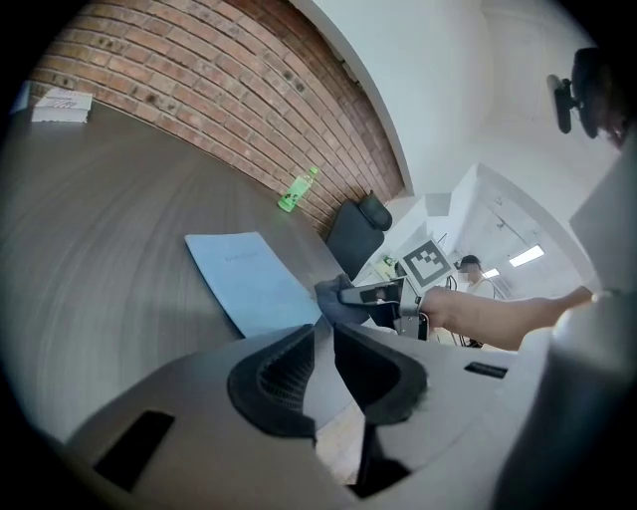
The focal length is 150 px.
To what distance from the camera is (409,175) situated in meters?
0.89

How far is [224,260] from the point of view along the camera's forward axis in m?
0.20

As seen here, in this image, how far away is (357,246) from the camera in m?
1.05

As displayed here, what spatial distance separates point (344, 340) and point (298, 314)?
149 millimetres

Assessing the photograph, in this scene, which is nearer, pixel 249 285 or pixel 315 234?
pixel 249 285

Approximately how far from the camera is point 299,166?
679 millimetres

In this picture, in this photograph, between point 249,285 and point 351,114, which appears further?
point 351,114

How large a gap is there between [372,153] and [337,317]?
0.95m

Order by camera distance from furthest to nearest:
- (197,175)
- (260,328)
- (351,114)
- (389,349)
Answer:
(351,114) > (197,175) > (260,328) > (389,349)

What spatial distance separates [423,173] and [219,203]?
1263mm

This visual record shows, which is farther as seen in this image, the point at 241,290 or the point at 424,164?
the point at 424,164

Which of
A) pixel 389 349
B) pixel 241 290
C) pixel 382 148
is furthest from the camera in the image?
pixel 382 148

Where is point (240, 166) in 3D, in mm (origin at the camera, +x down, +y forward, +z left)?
(-365, 552, 339)

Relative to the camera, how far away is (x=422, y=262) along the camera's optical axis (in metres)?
0.19

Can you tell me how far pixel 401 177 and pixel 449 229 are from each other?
1857 mm

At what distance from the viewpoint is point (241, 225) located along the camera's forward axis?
0.31 metres

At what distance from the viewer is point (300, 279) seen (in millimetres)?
322

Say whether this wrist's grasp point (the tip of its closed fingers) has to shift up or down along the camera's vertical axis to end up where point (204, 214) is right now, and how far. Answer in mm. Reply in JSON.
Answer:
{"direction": "up", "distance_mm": 123}

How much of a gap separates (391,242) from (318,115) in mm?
1143

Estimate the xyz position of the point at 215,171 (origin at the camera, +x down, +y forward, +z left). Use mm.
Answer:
(-257, 393, 334)

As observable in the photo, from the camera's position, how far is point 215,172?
1.273ft

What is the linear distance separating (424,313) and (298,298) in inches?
8.13

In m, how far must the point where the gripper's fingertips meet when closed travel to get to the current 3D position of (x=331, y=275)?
0.35

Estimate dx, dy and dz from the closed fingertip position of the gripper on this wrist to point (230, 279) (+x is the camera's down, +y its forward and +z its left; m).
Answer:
(-0.016, 0.075, 0.129)

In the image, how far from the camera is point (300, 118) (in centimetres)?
51.7

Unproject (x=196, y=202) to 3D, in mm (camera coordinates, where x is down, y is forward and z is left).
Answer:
(-97, 241, 243)

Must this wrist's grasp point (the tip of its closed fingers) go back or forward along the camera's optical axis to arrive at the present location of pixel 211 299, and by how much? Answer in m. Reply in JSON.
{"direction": "forward", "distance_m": 0.041}
